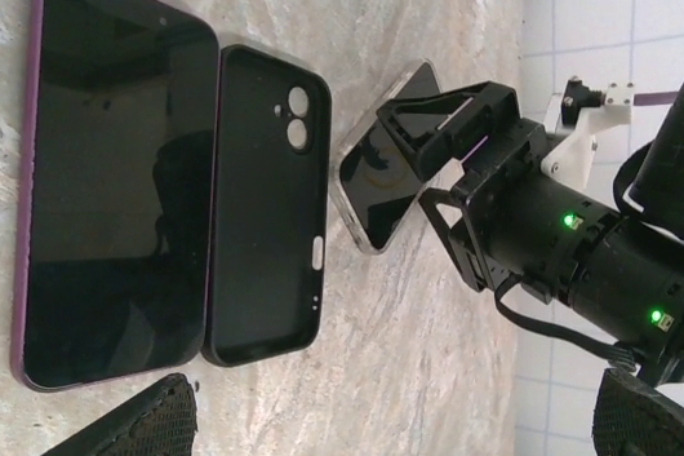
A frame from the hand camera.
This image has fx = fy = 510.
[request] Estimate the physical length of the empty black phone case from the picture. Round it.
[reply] At full length, the empty black phone case measures close to 15cm.
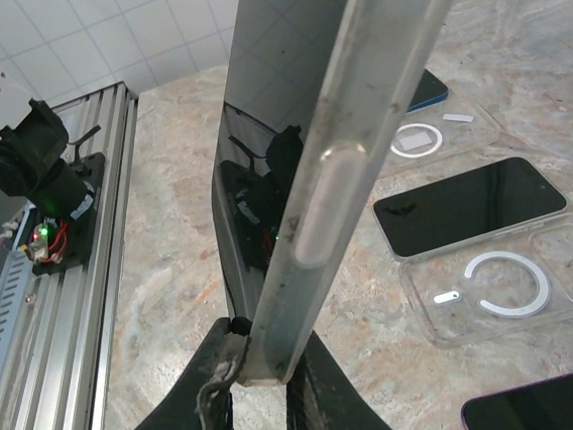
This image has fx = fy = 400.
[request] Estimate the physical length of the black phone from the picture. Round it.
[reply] At full length, the black phone measures close to 15cm.
